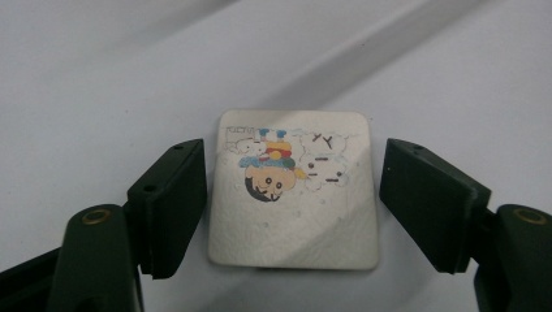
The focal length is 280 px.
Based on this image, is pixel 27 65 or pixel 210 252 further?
pixel 27 65

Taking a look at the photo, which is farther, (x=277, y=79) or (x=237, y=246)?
(x=277, y=79)

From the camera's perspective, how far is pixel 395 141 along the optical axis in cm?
9.0

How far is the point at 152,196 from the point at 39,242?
2.85 inches

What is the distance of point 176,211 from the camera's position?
72 millimetres

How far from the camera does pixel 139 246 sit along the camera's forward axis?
6.6cm

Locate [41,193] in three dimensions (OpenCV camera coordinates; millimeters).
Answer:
(-90, 14, 107)

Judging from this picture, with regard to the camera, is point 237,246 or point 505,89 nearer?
point 237,246

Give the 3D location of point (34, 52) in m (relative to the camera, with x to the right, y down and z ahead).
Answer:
(-0.109, -0.047, 0.127)

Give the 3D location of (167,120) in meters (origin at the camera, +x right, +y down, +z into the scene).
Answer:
(-0.045, -0.015, 0.117)

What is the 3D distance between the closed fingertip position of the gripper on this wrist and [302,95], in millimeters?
34

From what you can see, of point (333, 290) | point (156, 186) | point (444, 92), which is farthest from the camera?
point (444, 92)

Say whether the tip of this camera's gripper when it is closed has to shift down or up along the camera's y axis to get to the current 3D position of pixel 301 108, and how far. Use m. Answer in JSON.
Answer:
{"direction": "up", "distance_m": 0.027}

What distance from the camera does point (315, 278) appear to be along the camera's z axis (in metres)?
0.098

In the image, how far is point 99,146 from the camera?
0.113 meters

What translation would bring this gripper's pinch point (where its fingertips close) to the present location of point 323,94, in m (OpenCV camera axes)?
(0.011, -0.034, 0.007)

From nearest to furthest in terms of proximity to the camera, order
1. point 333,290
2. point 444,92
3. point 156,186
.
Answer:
point 156,186
point 333,290
point 444,92

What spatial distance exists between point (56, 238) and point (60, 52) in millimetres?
83

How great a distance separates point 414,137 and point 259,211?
0.227 ft

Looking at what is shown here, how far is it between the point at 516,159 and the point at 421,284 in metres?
0.064

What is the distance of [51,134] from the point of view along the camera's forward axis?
0.115 meters

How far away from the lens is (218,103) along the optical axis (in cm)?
11.9

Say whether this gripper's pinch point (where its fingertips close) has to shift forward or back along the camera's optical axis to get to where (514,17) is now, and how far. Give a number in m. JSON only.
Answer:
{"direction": "forward", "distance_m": 0.019}

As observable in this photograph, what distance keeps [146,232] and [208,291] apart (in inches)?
1.72

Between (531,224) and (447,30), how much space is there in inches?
4.10

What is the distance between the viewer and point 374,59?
0.412 feet

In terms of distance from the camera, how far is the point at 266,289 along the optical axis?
97mm
